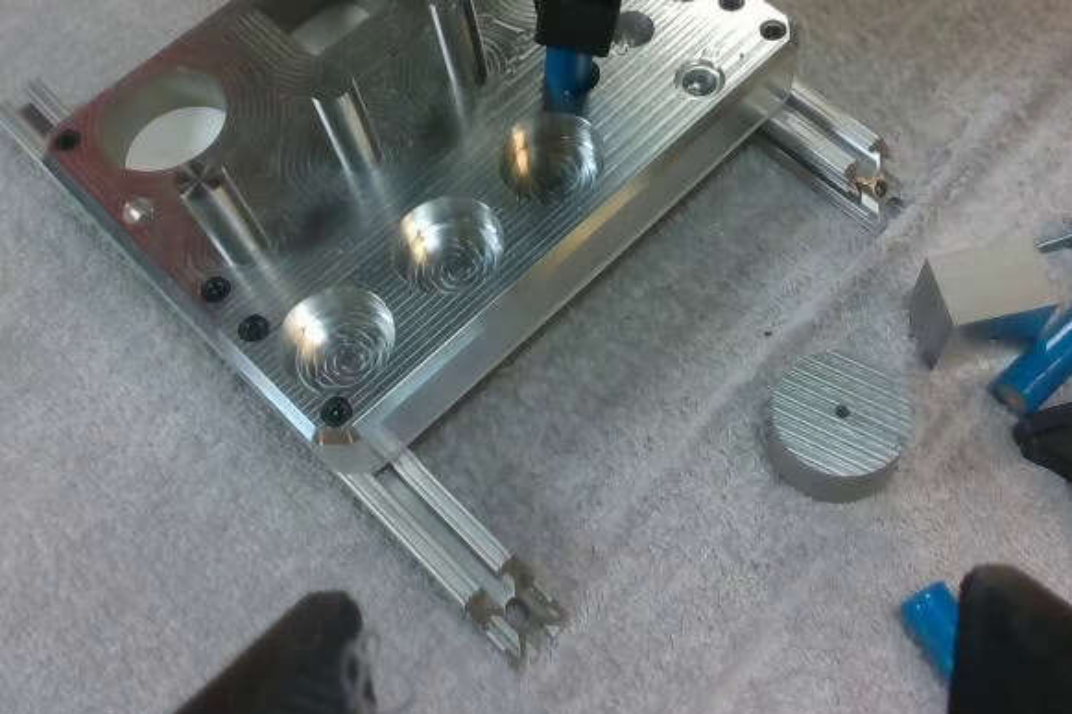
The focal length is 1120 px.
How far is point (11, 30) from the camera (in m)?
0.539
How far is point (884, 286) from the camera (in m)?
0.454
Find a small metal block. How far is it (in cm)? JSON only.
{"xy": [989, 294], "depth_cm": 40.8}
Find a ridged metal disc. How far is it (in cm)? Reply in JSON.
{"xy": [838, 434], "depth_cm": 39.7}
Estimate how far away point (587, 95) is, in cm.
43.3
